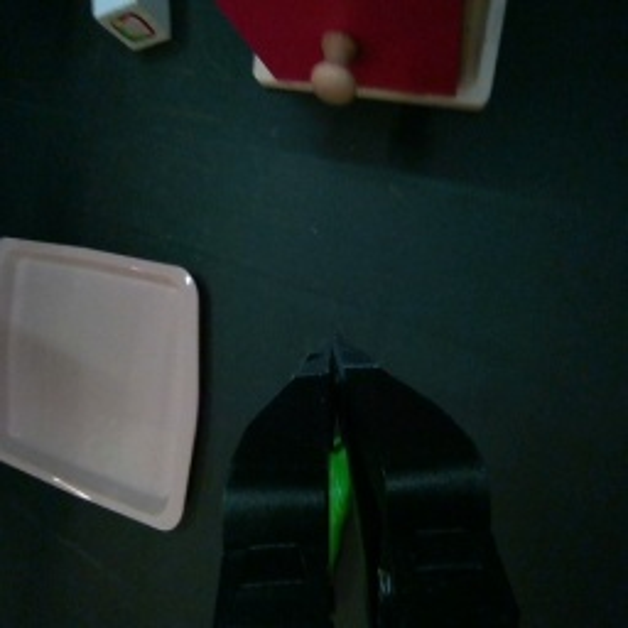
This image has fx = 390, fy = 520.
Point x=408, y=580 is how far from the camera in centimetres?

6.6 cm.

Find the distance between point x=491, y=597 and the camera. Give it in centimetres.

6.3 cm.

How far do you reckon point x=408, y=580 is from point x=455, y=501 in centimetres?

1.4 cm.

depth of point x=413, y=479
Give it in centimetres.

7.1 cm.

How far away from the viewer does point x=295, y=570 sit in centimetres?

6.8 cm.

